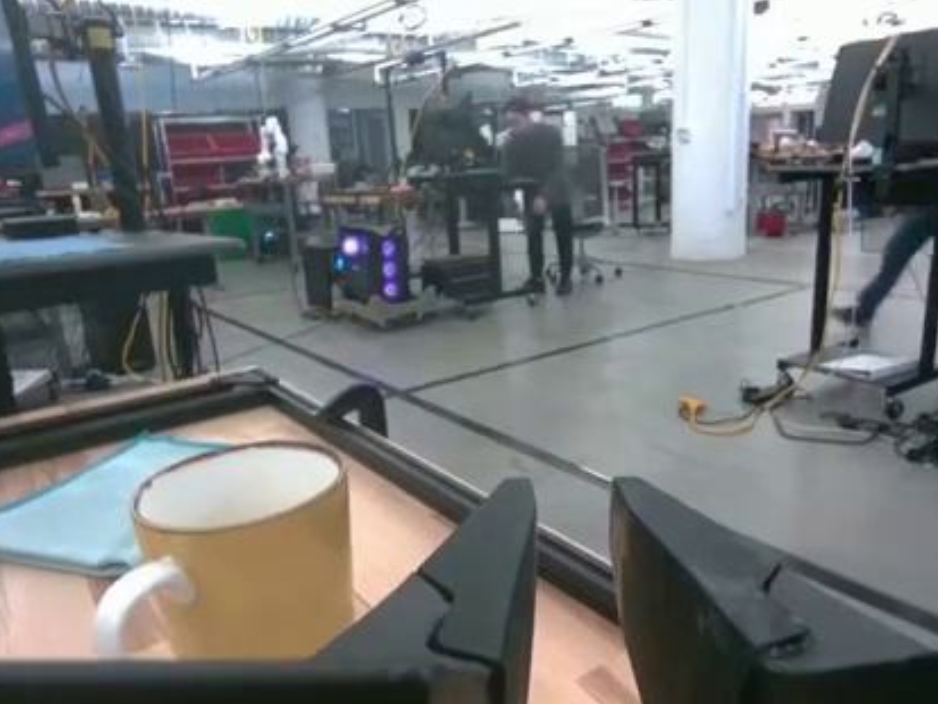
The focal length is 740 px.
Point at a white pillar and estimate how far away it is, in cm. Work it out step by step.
Position in the image: (712, 87)
Endpoints: (672, 111), (747, 113)
Span in pixels = √((747 - 672)² + (113 - 111)²) = 75 px
Real span ≈ 50.4 cm
Depth = focal length · real span / span in pixels = 740 · 50.4 / 75 = 497.3 cm
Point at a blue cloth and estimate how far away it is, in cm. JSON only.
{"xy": [60, 530], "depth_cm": 53.5}
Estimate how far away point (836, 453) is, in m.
2.65
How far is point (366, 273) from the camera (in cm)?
472.4
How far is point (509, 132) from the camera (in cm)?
483.2
